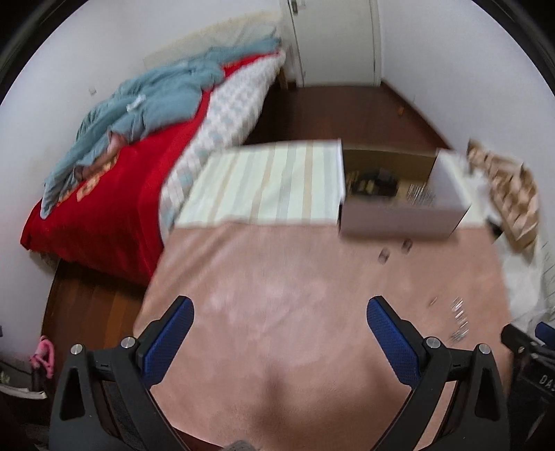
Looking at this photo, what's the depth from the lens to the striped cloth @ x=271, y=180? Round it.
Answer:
Approx. 37 cm
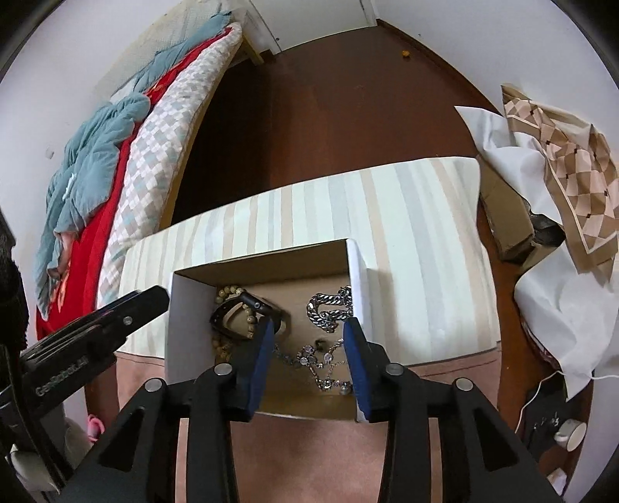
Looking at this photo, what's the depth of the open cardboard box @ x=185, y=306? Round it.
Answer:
Approx. 22 cm
